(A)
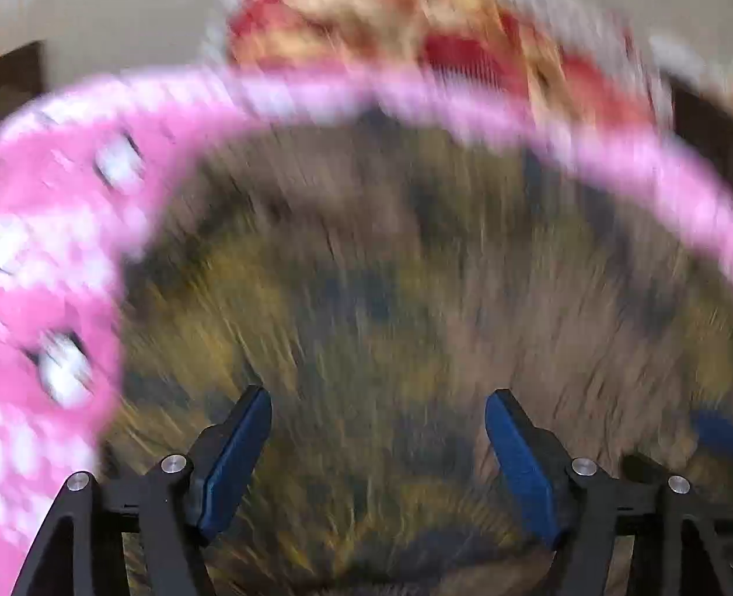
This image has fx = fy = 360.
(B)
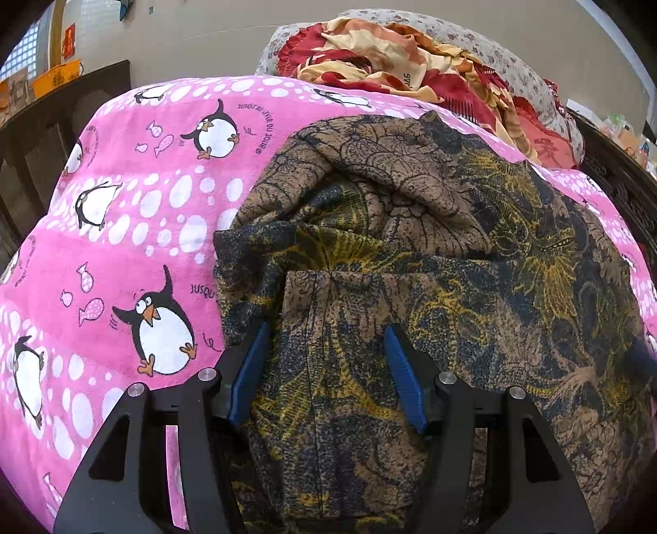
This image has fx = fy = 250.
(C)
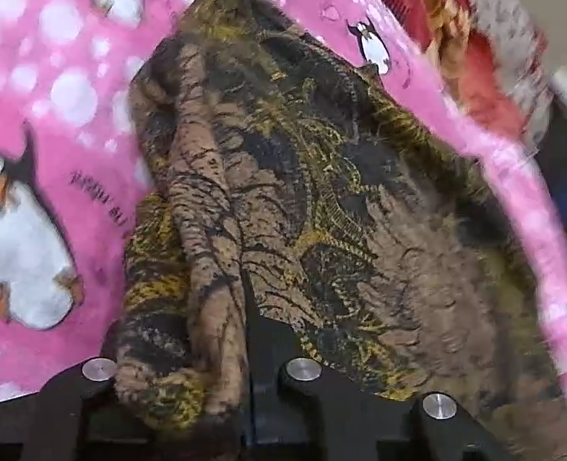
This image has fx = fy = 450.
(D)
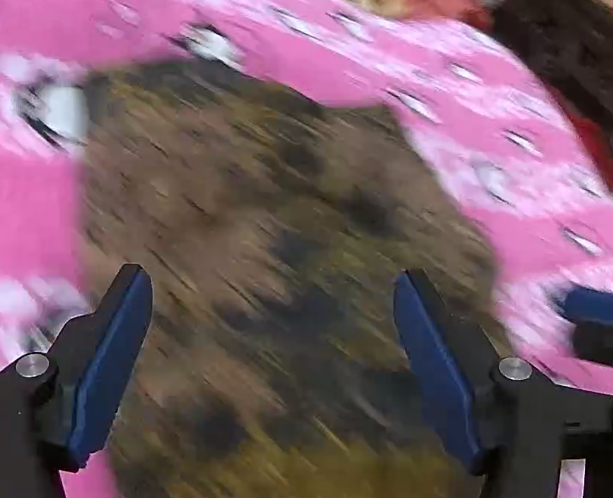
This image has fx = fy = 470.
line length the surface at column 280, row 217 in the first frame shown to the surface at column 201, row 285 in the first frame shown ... 5.5cm
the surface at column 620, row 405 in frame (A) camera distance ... 13.9cm
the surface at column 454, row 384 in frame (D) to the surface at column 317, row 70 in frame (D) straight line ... 31.0cm
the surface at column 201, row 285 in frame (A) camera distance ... 15.1cm
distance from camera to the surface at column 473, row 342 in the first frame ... 15.2cm
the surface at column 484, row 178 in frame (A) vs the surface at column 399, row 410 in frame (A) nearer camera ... the surface at column 399, row 410 in frame (A)
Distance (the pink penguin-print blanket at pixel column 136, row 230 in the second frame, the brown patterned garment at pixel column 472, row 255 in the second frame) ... 21.1cm
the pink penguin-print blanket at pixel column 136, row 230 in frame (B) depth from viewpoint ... 12.6cm
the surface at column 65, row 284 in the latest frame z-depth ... 19.0cm
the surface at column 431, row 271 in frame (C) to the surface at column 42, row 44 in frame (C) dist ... 22.9cm
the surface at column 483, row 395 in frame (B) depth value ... 6.8cm
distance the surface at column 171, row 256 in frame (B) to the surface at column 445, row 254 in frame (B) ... 15.8cm
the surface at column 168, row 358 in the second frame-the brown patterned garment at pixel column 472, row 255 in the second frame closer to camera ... the surface at column 168, row 358 in the second frame
